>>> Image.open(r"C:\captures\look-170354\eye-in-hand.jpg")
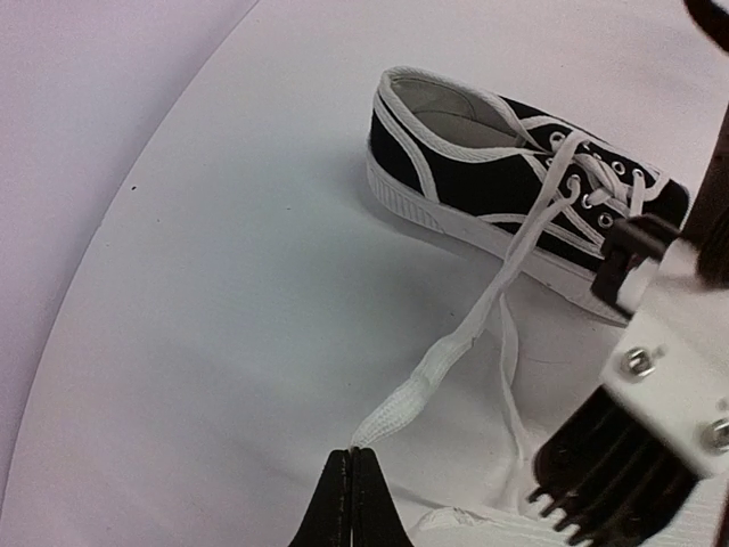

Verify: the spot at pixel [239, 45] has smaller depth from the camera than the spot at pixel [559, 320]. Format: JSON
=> {"estimate": false}
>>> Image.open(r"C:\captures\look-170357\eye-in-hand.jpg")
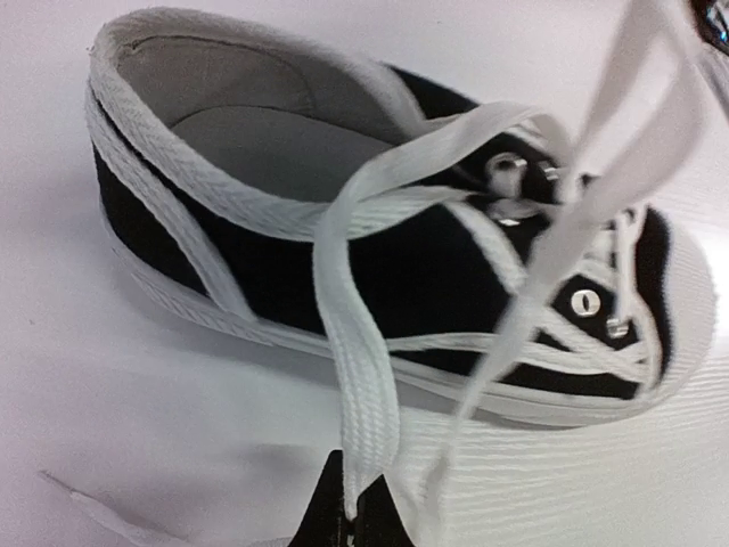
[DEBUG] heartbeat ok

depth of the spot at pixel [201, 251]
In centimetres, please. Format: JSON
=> {"estimate_cm": 7.7}
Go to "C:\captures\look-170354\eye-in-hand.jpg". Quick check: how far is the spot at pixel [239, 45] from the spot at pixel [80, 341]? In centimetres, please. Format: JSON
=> {"estimate_cm": 36.8}
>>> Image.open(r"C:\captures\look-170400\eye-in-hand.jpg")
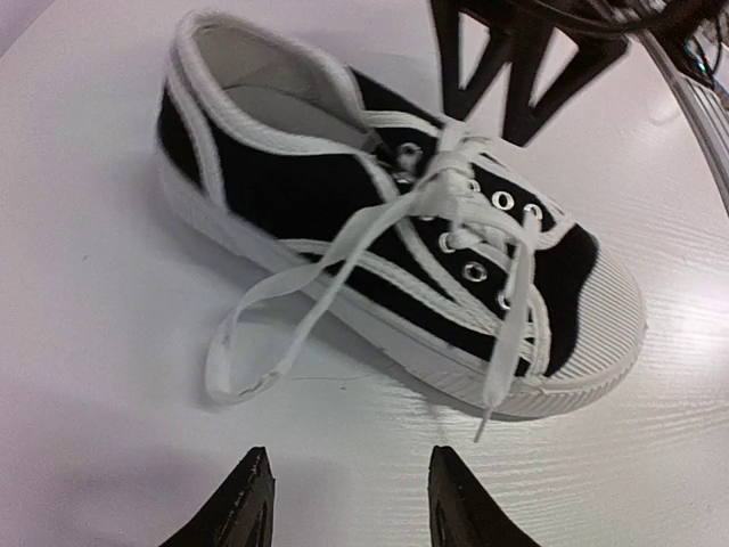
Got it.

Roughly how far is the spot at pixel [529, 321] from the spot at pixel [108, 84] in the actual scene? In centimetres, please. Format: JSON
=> {"estimate_cm": 28.8}
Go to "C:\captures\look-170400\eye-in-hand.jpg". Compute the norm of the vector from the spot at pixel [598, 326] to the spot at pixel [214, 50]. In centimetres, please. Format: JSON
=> {"estimate_cm": 19.3}
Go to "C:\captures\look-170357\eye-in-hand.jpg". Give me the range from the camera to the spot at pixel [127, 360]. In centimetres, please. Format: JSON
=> {"estimate_cm": 12.4}
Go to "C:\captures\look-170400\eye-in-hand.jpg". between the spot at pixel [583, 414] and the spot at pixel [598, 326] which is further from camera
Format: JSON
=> {"estimate": "spot at pixel [583, 414]"}
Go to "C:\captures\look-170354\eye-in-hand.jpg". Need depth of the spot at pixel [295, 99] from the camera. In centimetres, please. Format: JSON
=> {"estimate_cm": 33.1}
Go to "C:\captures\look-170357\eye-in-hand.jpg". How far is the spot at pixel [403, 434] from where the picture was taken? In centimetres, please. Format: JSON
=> {"estimate_cm": 12.7}
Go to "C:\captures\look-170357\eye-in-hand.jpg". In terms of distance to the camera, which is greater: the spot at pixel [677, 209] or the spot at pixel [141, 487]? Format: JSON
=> {"estimate": "spot at pixel [677, 209]"}
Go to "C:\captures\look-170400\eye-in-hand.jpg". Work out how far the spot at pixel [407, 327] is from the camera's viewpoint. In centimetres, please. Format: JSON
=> {"estimate_cm": 13.3}
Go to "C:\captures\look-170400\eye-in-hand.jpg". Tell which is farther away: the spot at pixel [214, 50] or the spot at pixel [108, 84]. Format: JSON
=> {"estimate": "spot at pixel [108, 84]"}
